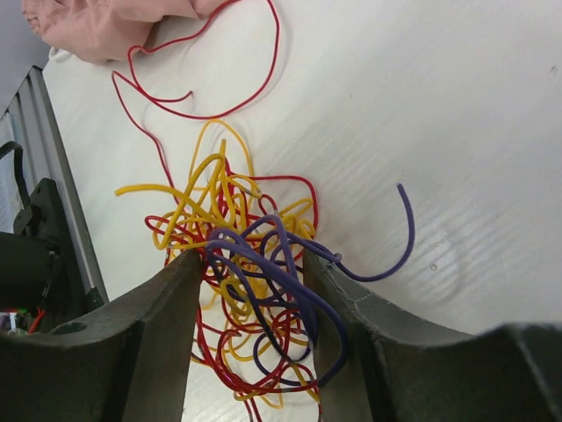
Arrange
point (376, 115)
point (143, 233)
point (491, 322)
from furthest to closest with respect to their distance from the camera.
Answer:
1. point (143, 233)
2. point (376, 115)
3. point (491, 322)

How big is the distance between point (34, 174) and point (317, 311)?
395mm

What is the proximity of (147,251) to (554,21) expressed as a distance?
0.24 m

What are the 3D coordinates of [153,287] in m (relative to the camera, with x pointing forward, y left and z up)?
(0.099, 0.034, -0.020)

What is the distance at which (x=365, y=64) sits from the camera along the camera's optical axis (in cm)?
19.6

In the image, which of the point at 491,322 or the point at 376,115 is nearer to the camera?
the point at 491,322

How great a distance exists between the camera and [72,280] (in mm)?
284

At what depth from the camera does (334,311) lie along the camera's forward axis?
0.09 meters

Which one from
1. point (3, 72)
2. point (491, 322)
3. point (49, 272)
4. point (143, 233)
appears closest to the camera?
point (491, 322)

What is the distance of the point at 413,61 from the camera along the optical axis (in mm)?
182

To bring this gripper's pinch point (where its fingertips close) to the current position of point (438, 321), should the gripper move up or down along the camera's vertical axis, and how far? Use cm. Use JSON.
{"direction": "down", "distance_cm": 2.5}

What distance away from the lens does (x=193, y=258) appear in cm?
13.1

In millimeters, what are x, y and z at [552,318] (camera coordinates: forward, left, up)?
(133, -91, -36)

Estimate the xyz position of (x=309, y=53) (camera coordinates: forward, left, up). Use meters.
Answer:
(0.218, -0.016, 0.090)

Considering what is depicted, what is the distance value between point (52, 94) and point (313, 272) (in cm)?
42.4

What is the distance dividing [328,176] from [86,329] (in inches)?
5.63

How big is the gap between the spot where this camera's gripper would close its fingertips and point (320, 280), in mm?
46

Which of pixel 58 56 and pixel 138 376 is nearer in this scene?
pixel 138 376

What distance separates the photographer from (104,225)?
0.960 feet

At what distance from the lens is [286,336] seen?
16.4cm

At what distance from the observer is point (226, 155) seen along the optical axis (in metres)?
0.23

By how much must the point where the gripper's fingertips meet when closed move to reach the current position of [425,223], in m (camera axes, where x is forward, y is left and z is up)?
(0.013, -0.072, 0.012)

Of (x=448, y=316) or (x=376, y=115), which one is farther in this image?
(x=376, y=115)

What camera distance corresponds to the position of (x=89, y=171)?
0.33m

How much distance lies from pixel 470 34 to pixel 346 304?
14.4 centimetres

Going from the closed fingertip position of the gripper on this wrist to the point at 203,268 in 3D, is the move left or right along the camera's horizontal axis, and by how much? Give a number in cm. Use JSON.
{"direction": "left", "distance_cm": 1.8}

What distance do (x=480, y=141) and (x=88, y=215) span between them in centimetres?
29.0
